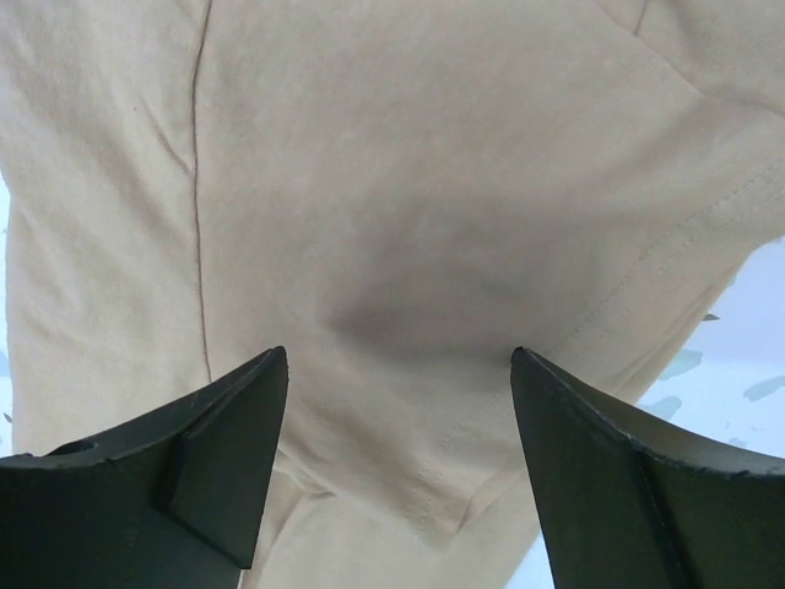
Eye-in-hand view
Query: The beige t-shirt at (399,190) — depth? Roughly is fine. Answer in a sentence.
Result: The camera's distance to the beige t-shirt at (399,190) comes out to 154 mm.
